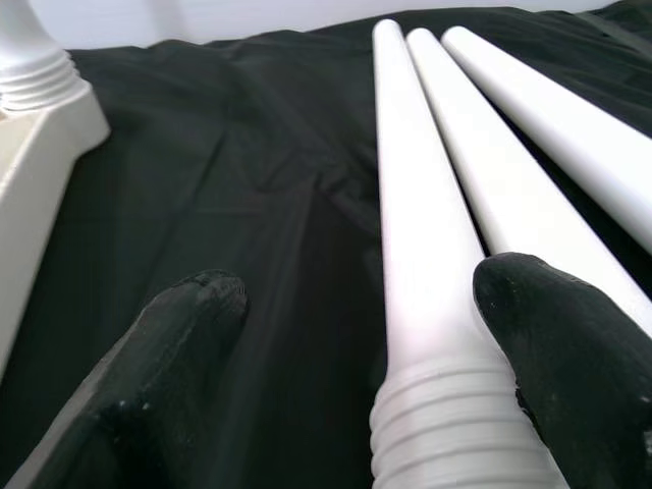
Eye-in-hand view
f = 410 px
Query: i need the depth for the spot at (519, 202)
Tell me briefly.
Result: The camera is 0.148 m from the spot at (519, 202).
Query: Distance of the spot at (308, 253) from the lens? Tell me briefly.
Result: The depth is 0.192 m.
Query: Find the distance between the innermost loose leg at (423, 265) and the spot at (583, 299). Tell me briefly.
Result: 0.059 m
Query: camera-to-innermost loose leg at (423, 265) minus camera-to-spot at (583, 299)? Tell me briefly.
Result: 0.057 m behind.
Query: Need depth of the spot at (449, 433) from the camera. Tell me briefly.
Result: Close to 0.082 m.
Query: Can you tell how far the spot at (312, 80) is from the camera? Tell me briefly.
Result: Around 0.342 m.
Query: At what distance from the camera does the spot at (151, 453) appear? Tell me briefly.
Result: Depth: 0.059 m.
